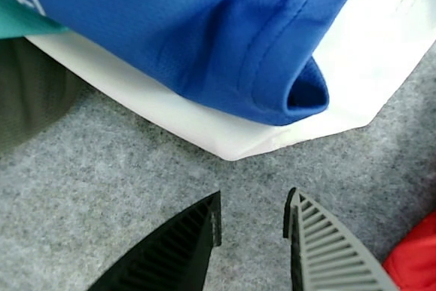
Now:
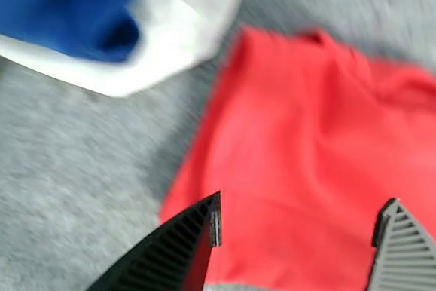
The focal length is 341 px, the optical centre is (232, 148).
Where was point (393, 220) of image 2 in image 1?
on the gripper
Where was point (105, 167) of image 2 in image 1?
hidden
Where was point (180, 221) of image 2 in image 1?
on the gripper
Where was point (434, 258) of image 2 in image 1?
on the gripper
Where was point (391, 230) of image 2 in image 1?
on the gripper
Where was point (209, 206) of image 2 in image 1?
on the gripper
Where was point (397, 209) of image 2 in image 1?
on the gripper
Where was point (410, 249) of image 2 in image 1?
on the gripper
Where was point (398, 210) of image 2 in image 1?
on the gripper
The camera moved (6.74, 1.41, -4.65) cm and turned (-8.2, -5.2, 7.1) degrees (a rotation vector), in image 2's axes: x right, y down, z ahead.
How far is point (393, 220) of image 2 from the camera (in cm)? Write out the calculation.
Same point in image 1: it moves with the camera, so can't triangulate
Depth by eye ~ 10.4 cm
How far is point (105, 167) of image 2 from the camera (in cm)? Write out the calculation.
Same point in image 1: hidden, so can't triangulate
Depth by eye ~ 19.6 cm
